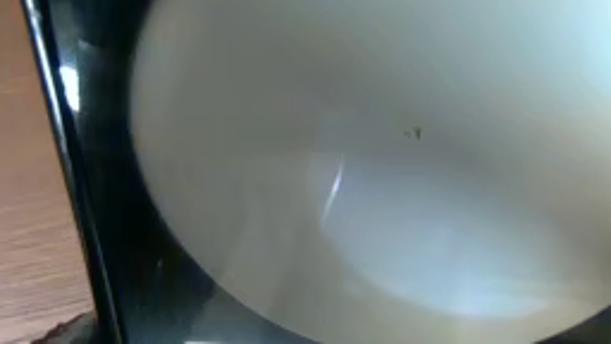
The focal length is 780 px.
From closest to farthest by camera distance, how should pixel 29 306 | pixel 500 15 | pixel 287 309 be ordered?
pixel 500 15, pixel 287 309, pixel 29 306

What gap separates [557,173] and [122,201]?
0.04 metres

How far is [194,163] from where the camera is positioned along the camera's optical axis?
79 mm

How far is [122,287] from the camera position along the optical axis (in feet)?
0.29

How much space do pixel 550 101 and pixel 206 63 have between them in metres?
0.03

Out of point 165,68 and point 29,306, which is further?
point 29,306

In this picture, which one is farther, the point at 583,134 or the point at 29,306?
the point at 29,306

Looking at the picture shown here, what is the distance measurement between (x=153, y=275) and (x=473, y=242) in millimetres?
34

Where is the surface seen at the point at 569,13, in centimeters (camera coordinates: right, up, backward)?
(2.3, 1.4, -6.5)

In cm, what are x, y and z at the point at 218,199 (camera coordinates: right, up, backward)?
(-0.8, -0.3, -8.1)

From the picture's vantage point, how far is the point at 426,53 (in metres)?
0.07

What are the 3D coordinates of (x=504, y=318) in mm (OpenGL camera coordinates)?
(22, -16, -84)

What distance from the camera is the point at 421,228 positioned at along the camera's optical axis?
79 millimetres

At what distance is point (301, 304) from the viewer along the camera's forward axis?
0.284ft

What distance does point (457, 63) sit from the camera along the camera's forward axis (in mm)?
69

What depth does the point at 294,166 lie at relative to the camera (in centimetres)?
7.8

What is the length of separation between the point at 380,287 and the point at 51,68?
1.55 inches

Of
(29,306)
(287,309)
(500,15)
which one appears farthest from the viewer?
(29,306)

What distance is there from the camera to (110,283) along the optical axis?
8.9cm

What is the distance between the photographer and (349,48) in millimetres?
70
